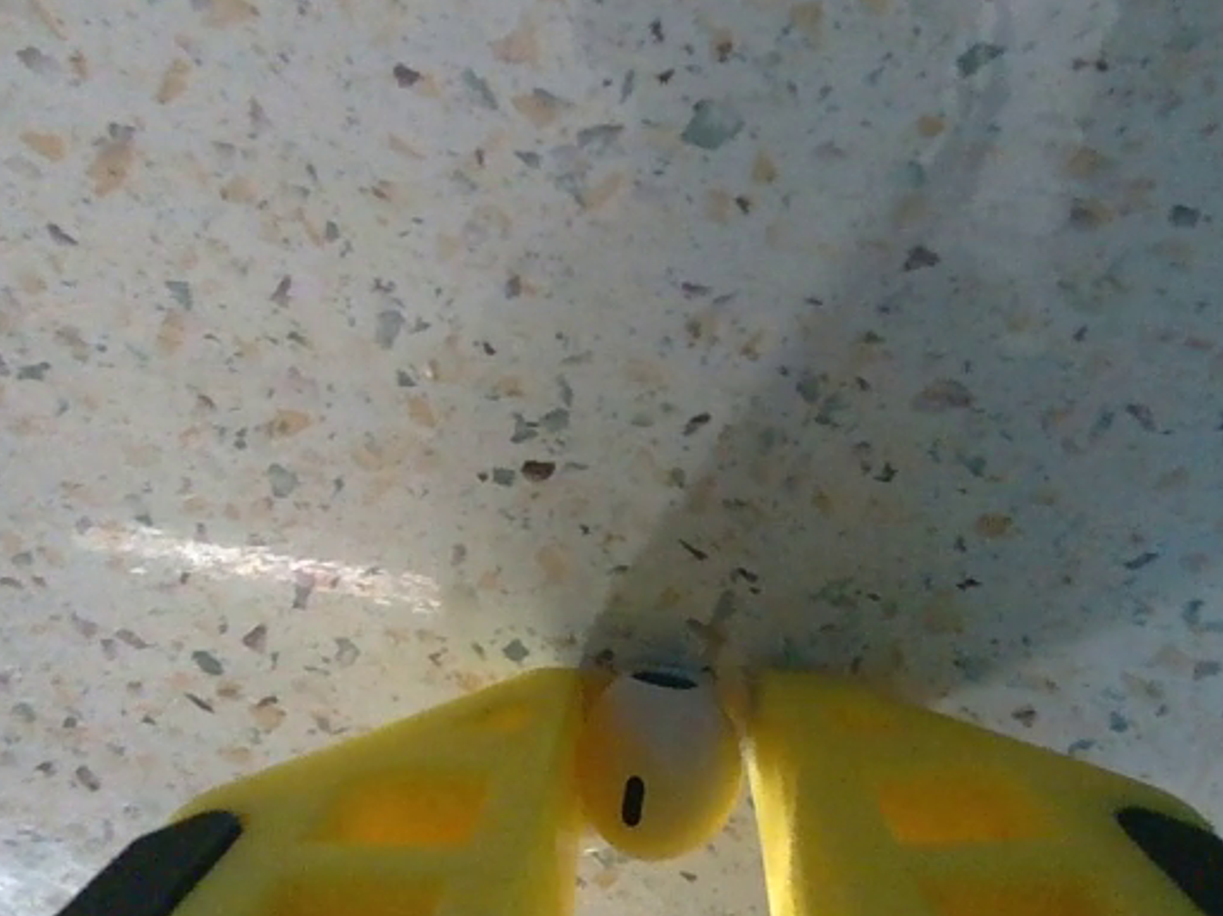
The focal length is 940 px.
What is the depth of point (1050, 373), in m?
0.076
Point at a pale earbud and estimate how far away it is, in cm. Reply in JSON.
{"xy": [659, 754], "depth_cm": 8.3}
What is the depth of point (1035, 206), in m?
0.072
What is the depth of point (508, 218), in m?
0.076
